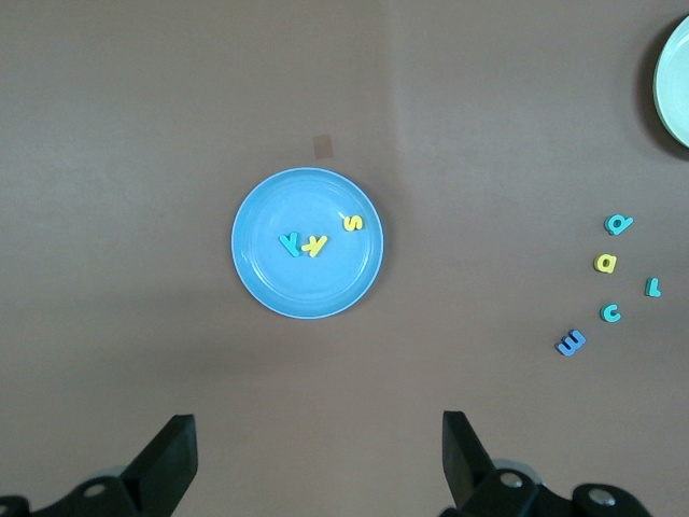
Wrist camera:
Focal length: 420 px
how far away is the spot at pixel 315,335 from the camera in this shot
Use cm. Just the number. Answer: 58.2
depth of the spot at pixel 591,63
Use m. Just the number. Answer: 0.542
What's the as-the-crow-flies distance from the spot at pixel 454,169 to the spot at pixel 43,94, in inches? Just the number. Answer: 21.6
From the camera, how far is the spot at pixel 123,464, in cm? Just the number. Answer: 60.3
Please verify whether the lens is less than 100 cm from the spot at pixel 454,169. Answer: Yep
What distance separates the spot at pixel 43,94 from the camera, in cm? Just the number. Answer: 53.8
